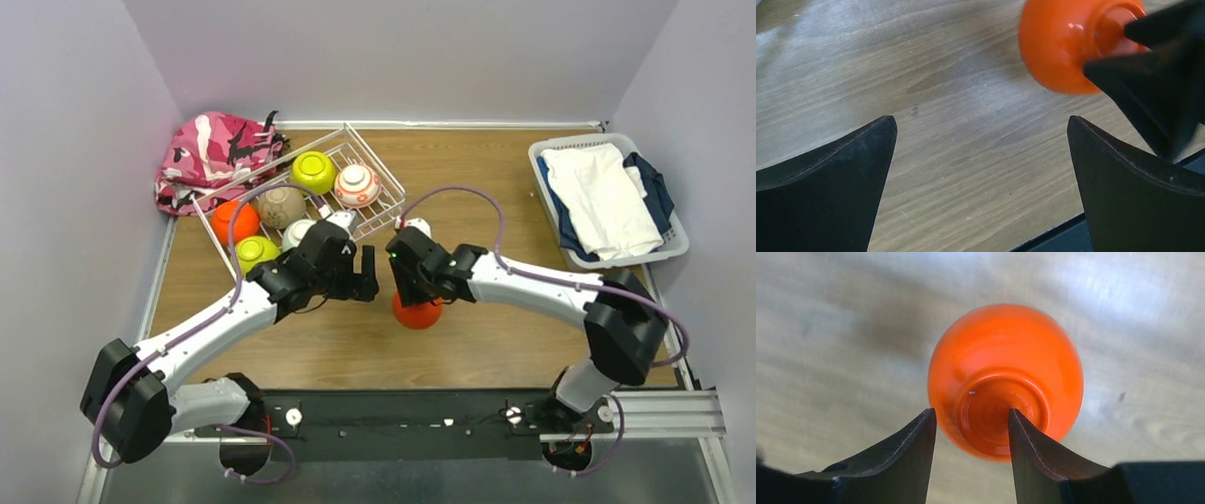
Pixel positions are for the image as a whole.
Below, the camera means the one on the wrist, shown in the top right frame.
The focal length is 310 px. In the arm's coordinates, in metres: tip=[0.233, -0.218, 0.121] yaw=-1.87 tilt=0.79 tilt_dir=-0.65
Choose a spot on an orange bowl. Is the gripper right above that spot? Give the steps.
Orange bowl: at (1072, 30)
Where the gripper would land: (942, 91)
Offset right in the picture ≈ 0.082 m
Offset up in the picture ≈ 0.046 m
Picture right, in the arm's axes = (cos(yaw), sin(yaw)) = (cos(-1.87), sin(-1.87)) = (-0.295, -0.956)
Picture up, in the arm's axes = (-sin(yaw), cos(yaw)) = (0.956, -0.295)
Move = offset right × picture right + offset up × picture up = 0.082 × (-0.295, -0.956) + 0.046 × (0.956, -0.295) = (0.020, -0.092) m
Target = tip + move = (0.233, -0.218) + (0.020, -0.092) = (0.253, -0.310) m
Distance to move = √(0.020² + (-0.092)²) = 0.094 m
Lined up (within 0.02 m)? 0.094 ≥ 0.02, so no
